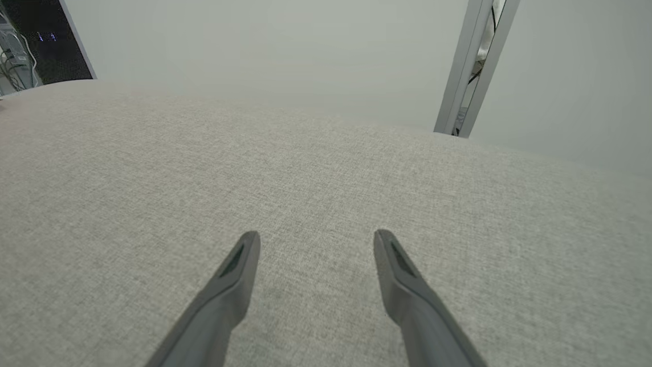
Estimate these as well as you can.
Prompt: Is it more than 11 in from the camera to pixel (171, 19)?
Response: yes

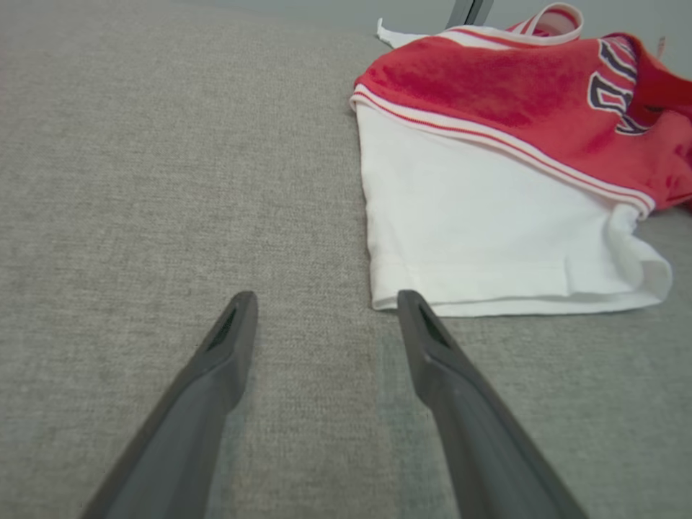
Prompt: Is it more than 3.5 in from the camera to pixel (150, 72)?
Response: yes

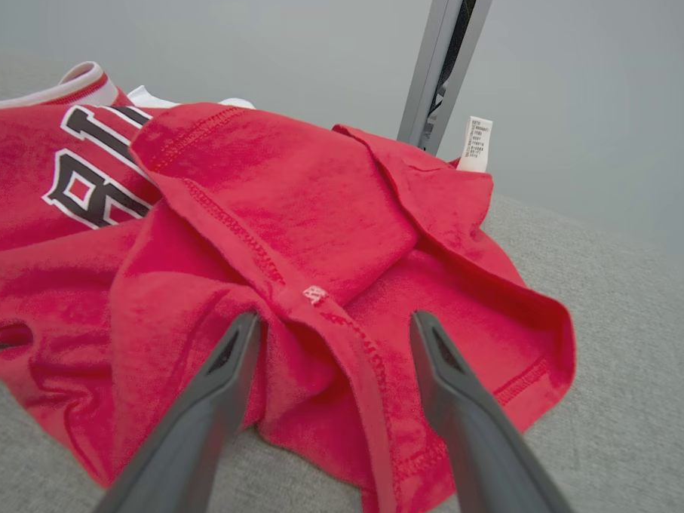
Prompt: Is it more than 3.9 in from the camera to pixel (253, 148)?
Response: yes

